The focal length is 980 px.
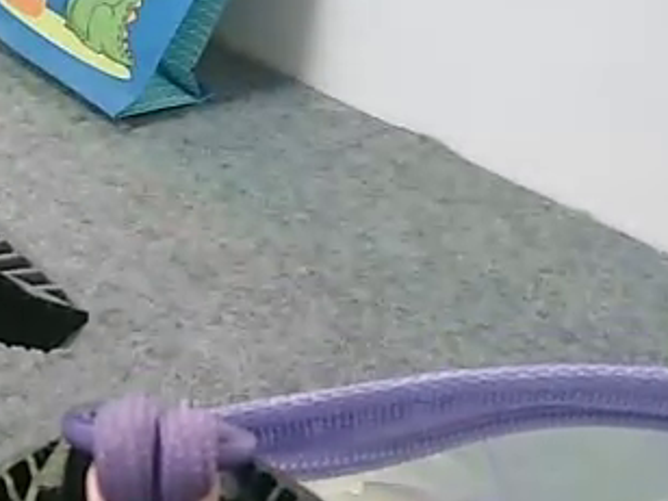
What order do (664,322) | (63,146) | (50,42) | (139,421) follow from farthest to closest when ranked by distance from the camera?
(50,42), (63,146), (664,322), (139,421)

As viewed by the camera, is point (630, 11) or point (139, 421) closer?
point (139, 421)

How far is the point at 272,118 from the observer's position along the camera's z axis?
2.089 feet

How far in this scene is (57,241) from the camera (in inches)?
19.33

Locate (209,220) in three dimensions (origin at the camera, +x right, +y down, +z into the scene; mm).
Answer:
(-67, -17, 527)

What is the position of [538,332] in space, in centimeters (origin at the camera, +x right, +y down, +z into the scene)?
(9.8, 4.0, 48.8)

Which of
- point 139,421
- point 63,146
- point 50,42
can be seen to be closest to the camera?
point 139,421

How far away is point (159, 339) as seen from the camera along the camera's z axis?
1.443ft

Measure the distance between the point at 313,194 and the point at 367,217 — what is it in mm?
36

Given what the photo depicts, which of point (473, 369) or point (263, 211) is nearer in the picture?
point (473, 369)

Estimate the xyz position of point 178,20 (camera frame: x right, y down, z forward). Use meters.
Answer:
(-0.094, -0.140, 0.590)

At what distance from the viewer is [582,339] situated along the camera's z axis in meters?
0.488

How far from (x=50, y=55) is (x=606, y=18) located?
33.7 centimetres

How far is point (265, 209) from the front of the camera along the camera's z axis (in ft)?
1.784

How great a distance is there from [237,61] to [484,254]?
261 mm

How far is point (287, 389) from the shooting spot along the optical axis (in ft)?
1.400

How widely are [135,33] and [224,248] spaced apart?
0.580 ft

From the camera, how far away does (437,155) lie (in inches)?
24.55

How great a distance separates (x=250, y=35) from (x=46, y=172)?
0.222 meters

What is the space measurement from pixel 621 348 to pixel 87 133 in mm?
325

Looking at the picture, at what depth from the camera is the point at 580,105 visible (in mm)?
572

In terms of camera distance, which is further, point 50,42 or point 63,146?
point 50,42

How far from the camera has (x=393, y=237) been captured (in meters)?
0.539
